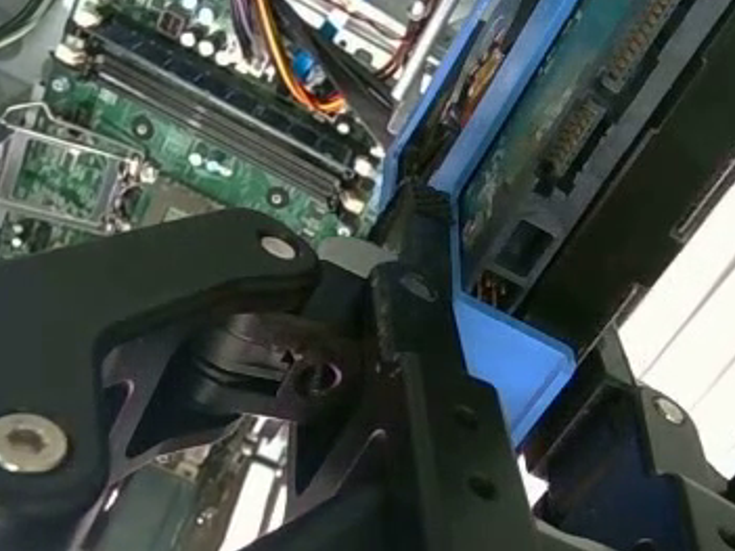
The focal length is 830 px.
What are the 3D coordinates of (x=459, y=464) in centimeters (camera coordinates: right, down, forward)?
(1.0, 1.9, 8.4)

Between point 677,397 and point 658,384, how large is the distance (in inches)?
0.62

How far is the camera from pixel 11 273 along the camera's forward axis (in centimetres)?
8.7

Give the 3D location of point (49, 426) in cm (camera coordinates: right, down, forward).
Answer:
(-2.7, 1.3, 7.2)

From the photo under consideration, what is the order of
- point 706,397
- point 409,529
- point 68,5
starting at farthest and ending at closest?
point 706,397 → point 68,5 → point 409,529

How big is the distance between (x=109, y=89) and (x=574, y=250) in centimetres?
34.6

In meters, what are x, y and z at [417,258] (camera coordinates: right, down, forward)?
(0.008, -0.003, 0.131)

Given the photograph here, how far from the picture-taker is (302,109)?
405 mm

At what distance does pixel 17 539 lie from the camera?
66 mm

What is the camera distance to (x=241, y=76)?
409mm

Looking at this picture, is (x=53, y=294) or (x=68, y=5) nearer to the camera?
(x=53, y=294)

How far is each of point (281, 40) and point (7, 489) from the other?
1.043 ft

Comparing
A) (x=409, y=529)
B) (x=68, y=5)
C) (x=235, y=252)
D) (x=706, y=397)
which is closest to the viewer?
(x=409, y=529)

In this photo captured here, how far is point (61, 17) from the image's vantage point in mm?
422

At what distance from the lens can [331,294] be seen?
12.2cm

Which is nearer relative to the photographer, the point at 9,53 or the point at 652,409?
the point at 652,409

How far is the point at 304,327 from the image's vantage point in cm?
11.9

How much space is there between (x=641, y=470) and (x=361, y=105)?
261 mm

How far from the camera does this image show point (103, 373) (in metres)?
0.09

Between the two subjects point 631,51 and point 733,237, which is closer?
point 631,51

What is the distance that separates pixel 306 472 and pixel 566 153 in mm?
59

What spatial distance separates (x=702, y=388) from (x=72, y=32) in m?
0.39

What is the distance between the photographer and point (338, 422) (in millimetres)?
113
